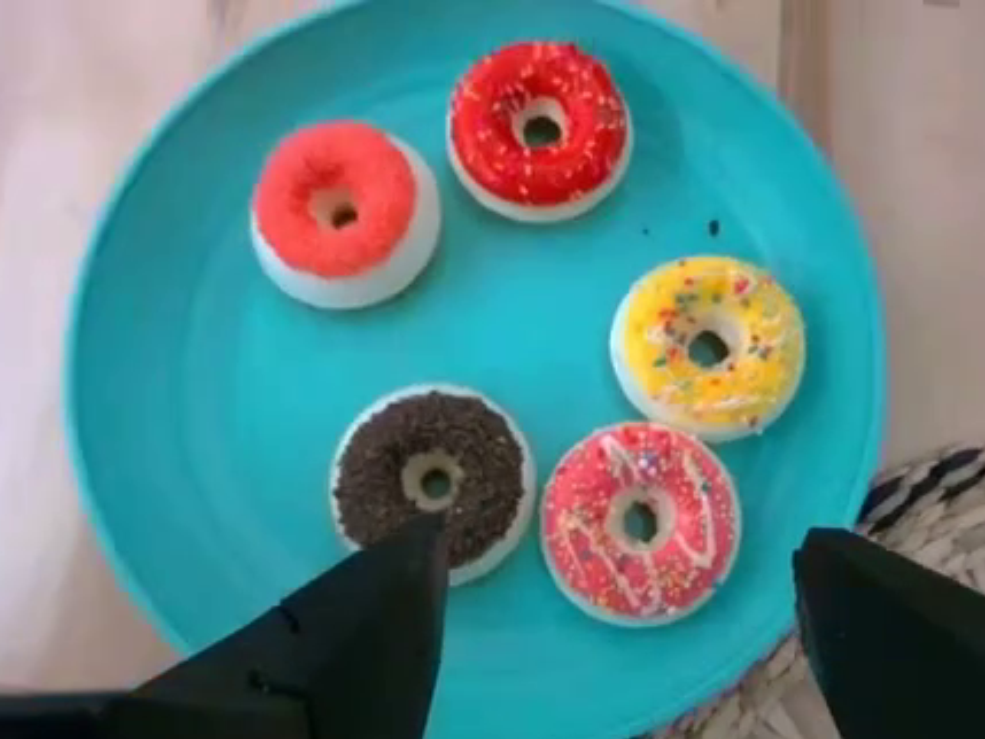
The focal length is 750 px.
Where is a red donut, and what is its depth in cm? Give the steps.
Location: (538, 88)
Edge pixels: (451, 130), (630, 130)
Apparent span = 630 - 451 = 179 px
Physical span ≈ 4.7 cm
Distance = focal length · physical span / apparent span = 750 · 4.7 / 179 = 19.7 cm
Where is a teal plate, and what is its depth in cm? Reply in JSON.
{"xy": [221, 377], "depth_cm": 19.6}
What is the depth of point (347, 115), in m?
0.206
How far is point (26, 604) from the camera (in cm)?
18.8
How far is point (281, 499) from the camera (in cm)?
19.2
